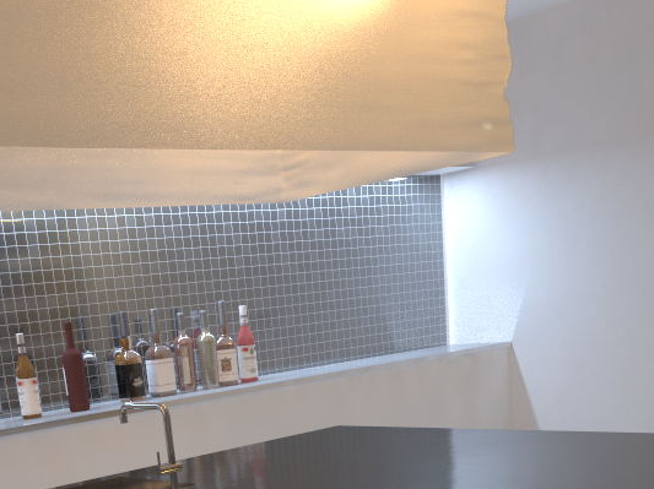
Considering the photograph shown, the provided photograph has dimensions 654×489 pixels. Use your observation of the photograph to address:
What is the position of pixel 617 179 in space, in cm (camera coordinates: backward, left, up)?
(-283, -72, 13)

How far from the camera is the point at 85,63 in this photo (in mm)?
1015

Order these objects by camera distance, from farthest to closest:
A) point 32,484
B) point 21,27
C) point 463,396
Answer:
1. point 463,396
2. point 32,484
3. point 21,27

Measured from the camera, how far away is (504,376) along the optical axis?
119 inches

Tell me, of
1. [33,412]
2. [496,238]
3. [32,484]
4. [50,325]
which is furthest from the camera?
[496,238]

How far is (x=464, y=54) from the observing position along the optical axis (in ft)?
4.62

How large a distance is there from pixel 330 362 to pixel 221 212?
0.51m

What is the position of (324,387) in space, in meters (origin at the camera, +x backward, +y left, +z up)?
(-2.51, 0.00, -0.33)

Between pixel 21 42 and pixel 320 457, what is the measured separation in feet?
2.45

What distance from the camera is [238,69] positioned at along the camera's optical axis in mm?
1146

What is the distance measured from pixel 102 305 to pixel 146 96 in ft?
4.41

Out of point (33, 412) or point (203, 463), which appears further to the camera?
point (33, 412)

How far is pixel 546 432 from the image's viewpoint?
1543mm

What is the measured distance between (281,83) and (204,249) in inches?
55.3

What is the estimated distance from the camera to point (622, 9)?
2.84 metres

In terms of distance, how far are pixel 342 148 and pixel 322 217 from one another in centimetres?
160

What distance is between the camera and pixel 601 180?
2.86m

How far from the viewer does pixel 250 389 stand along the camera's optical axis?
2332mm

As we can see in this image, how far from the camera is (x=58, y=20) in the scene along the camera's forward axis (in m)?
1.00

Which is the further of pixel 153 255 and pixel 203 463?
pixel 153 255

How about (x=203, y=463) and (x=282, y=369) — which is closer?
(x=203, y=463)

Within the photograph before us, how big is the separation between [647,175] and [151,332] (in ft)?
4.23

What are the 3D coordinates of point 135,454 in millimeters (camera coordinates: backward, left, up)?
(-2101, 397, -415)
